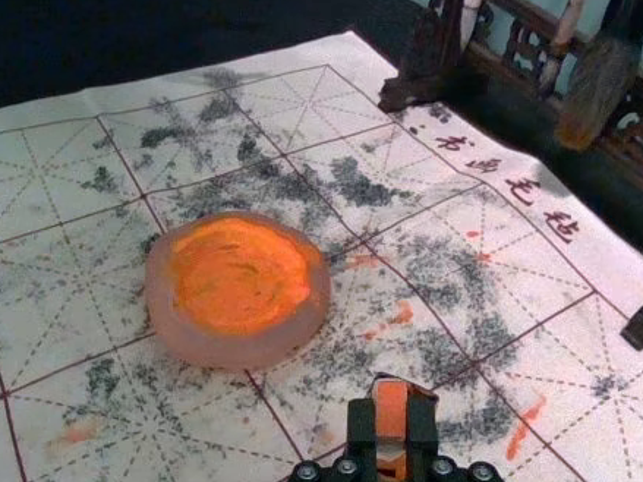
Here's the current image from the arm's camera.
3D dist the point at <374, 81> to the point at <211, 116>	14.1 cm
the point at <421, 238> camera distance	34.2 cm
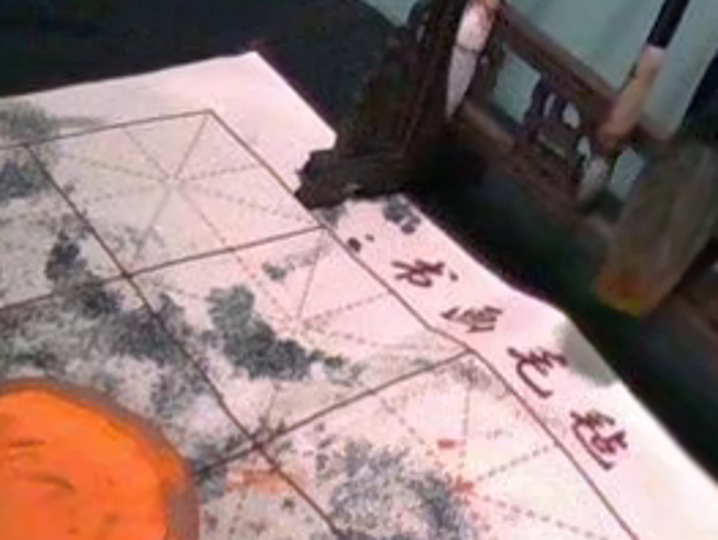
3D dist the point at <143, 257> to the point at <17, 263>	5.0 cm
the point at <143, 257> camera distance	43.3 cm
